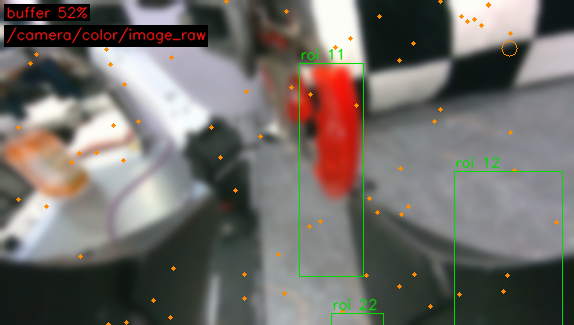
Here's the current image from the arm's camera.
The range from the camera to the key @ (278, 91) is 118 mm.
